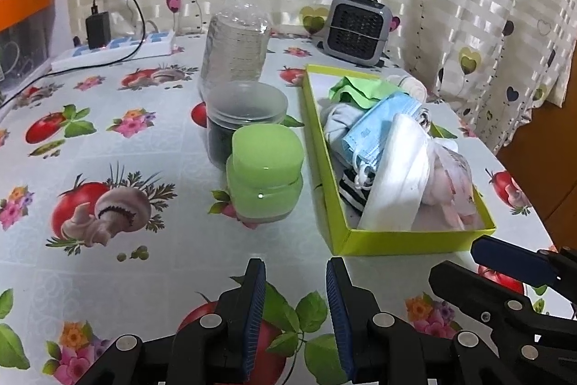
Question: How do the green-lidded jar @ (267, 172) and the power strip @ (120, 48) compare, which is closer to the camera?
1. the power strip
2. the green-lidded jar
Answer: 2

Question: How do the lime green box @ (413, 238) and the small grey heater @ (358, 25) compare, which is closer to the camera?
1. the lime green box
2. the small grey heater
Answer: 1

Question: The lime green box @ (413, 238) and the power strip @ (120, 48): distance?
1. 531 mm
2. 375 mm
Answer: 1

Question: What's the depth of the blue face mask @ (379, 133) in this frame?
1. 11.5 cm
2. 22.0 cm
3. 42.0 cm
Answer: 2

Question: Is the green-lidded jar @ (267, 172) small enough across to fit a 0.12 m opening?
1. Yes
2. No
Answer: 1

